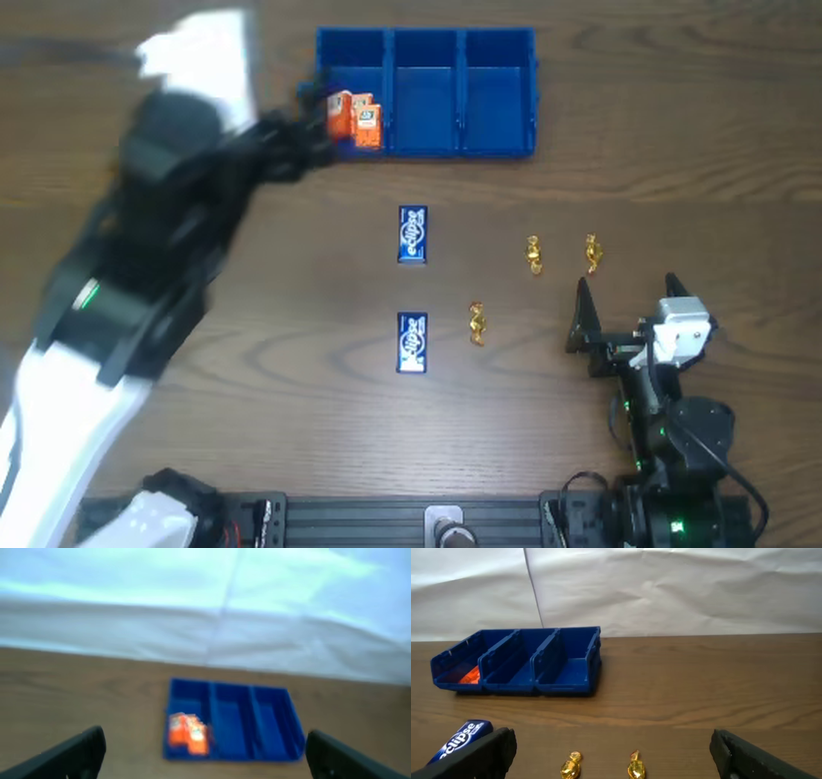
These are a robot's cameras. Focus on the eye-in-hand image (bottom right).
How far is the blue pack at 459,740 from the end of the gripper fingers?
28.8 cm

